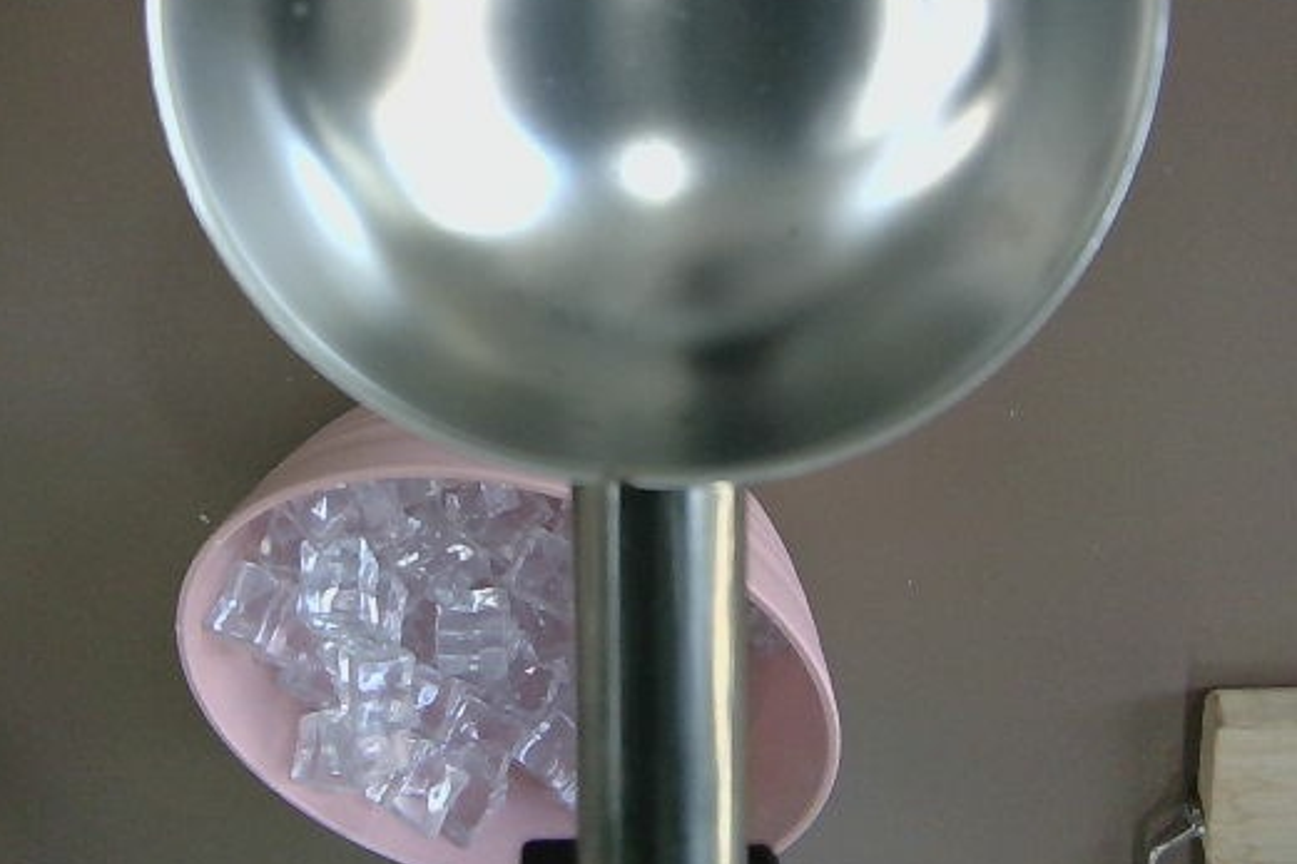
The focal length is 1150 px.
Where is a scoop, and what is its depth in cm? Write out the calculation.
Location: (658, 63)
Edge pixels: (237, 280), (1074, 280)
Size in pixels = 1074 - 237 = 837 px
Actual size ~ 9.2 cm
Distance = focal length * actual size / size in pixels = 1150 * 9.2 / 837 = 12.6 cm
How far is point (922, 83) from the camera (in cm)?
13.1
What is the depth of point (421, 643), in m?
0.372
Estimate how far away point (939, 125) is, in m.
0.132
